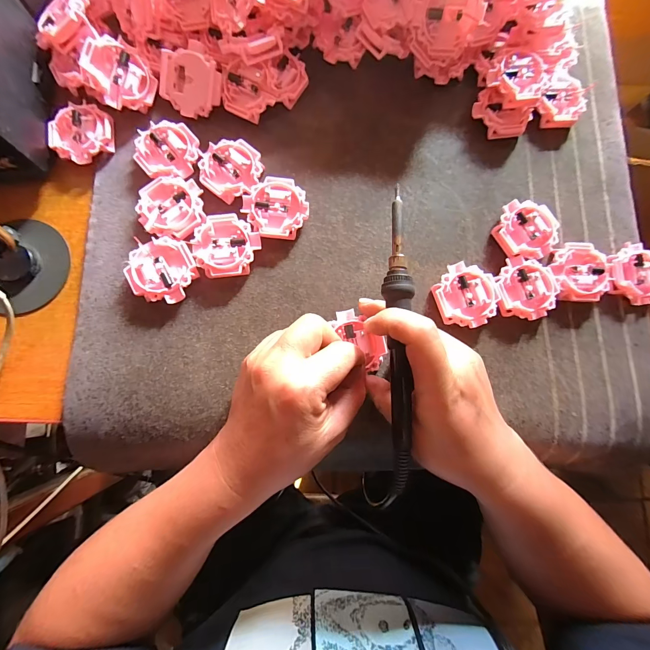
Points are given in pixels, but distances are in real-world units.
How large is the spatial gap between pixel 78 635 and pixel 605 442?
420 millimetres

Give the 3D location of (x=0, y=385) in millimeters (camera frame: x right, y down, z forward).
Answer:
(-259, 49, 252)

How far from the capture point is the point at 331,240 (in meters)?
0.279

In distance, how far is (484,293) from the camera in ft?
0.872

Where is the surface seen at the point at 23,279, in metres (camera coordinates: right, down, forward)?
(-0.249, -0.038, 0.260)

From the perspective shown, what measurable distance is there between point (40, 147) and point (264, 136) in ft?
0.617

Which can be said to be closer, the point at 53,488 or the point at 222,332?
the point at 222,332

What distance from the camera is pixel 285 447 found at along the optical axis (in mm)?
190

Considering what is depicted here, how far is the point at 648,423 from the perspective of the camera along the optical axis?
0.882ft

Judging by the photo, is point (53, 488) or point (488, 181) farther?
point (53, 488)

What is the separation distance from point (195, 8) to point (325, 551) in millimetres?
568

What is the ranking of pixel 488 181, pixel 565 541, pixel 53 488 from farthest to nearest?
pixel 53 488 → pixel 488 181 → pixel 565 541

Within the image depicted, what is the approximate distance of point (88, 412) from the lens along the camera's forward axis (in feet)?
0.810

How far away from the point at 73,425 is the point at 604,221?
501mm

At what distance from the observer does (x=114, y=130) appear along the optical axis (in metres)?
0.283

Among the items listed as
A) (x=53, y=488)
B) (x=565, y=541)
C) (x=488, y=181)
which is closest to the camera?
(x=565, y=541)

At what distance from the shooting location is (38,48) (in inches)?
10.74

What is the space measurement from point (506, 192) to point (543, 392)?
185 millimetres

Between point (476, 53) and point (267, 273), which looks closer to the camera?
point (267, 273)

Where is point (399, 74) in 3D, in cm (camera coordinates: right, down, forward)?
(7.3, -24.6, 31.0)

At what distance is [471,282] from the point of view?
10.52 inches

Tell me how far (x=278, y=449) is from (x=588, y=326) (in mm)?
289

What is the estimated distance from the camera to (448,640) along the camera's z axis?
23.2 centimetres
